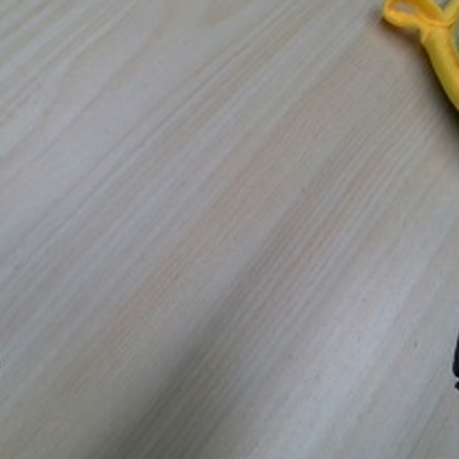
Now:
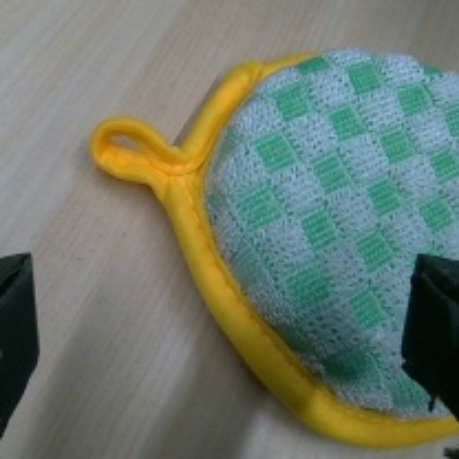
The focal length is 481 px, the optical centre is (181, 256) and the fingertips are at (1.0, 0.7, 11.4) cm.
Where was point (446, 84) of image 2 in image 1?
out of view
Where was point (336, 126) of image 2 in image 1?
out of view
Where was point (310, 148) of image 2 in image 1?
out of view
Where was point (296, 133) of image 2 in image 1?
out of view
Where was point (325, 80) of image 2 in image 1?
out of view
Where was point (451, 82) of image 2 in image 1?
out of view
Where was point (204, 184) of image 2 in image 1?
[456, 30]
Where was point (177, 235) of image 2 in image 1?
[432, 60]
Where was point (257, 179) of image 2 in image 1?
out of view
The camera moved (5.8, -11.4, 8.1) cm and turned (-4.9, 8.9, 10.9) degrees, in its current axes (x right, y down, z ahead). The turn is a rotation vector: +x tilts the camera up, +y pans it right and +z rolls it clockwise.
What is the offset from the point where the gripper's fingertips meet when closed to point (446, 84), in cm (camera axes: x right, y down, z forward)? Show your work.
In image 1: out of view, so can't triangulate
Estimated depth: about 13.7 cm
Right of the camera = (x - centre x) * depth / focal length = (446 - 181) * 13.7 / 481 = 7.5 cm
Down from the camera = (y - centre y) * depth / focal length = (84 - 256) * 13.7 / 481 = -4.9 cm
Offset = (right, down, depth) - fingertips = (7.5, -4.9, 13.7) - (1.0, 0.7, 11.4) = (6.5, -5.6, 2.3) cm
Would the fingertips close on that exact spot? no
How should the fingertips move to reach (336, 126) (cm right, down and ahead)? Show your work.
In image 1: out of view, so can't triangulate
Estimated depth: about 12.7 cm
Right of the camera = (x - centre x) * depth / focal length = (336 - 181) * 12.7 / 481 = 4.1 cm
Down from the camera = (y - centre y) * depth / focal length = (126 - 256) * 12.7 / 481 = -3.4 cm
Offset = (right, down, depth) - fingertips = (4.1, -3.4, 12.7) - (1.0, 0.7, 11.4) = (3.1, -4.1, 1.3) cm
Would the fingertips close on that exact spot? no
